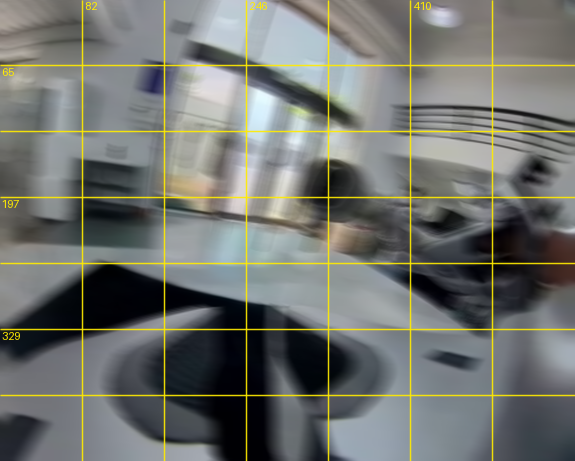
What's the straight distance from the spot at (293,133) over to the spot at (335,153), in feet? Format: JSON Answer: {"estimate_ft": 3.5}
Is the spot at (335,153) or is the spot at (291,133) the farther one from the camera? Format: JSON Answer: {"estimate": "spot at (335,153)"}
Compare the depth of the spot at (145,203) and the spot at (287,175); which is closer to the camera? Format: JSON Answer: {"estimate": "spot at (145,203)"}
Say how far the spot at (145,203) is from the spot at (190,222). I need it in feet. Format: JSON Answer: {"estimate_ft": 2.2}
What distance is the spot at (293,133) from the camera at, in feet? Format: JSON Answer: {"estimate_ft": 9.6}
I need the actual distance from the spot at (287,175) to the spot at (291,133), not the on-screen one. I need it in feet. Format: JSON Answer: {"estimate_ft": 2.4}
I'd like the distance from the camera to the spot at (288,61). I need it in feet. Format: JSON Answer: {"estimate_ft": 7.6}
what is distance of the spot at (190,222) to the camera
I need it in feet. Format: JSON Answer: {"estimate_ft": 7.5}
